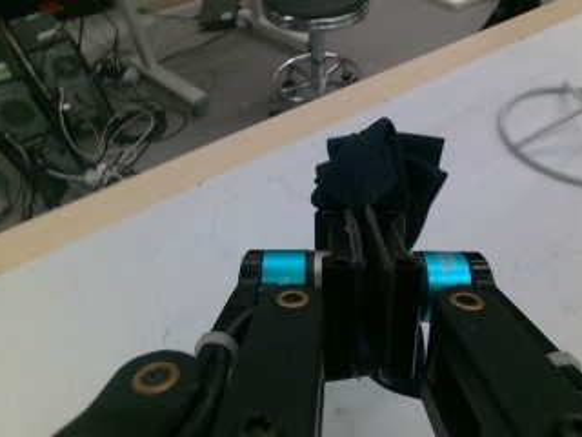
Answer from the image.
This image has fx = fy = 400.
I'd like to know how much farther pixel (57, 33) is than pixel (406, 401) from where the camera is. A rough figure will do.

1.13 m

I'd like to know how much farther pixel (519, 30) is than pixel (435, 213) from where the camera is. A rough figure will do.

0.20 m

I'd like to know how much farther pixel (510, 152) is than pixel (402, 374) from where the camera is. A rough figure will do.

0.24 m

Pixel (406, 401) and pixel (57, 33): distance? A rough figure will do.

1.56 m

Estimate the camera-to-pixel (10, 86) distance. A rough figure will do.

1.13 m

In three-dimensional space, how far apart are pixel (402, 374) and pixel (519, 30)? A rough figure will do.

0.56 m

